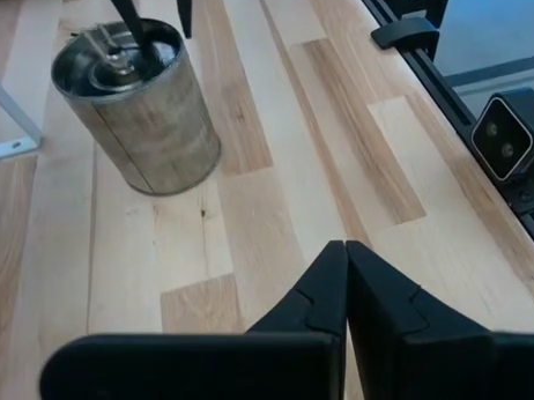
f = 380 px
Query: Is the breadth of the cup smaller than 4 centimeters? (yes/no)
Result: no
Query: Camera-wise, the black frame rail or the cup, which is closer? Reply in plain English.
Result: Should be the cup.
